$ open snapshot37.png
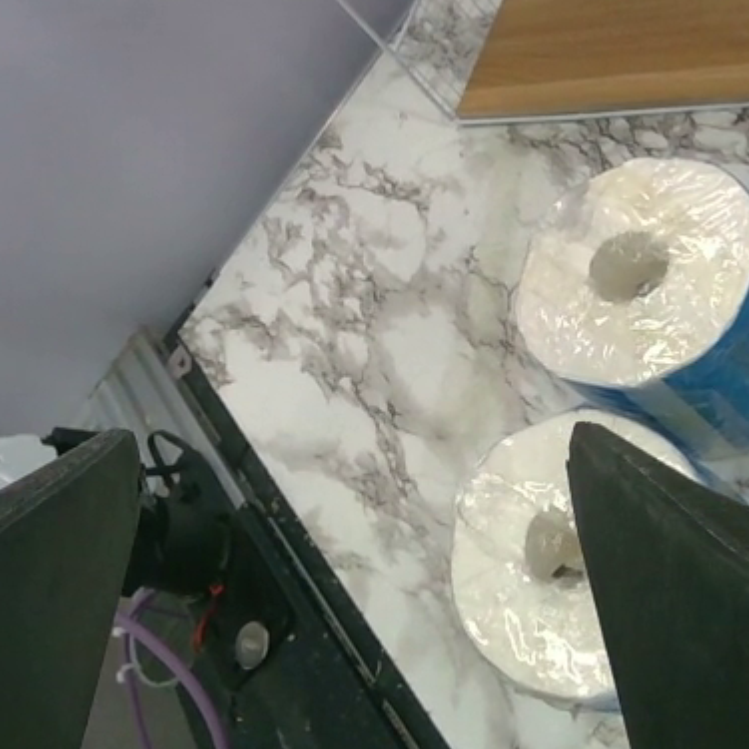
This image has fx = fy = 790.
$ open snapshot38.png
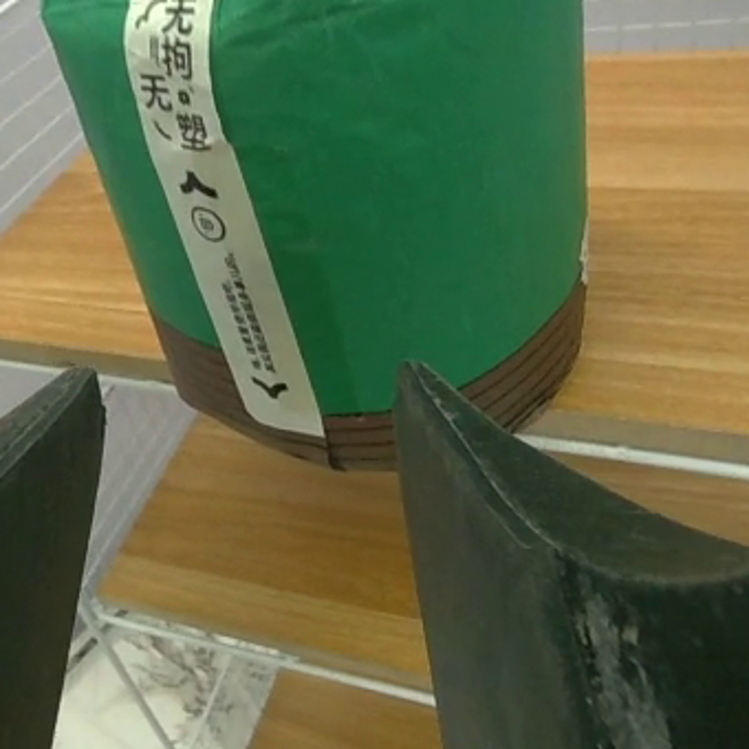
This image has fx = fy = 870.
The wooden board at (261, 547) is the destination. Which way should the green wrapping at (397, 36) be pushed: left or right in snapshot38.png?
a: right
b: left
b
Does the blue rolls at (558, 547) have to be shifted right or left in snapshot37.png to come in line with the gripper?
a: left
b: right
a
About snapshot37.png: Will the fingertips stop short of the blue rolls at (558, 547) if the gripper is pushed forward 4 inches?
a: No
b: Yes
a
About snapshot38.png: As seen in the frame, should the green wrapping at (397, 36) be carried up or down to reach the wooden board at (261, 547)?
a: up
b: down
b
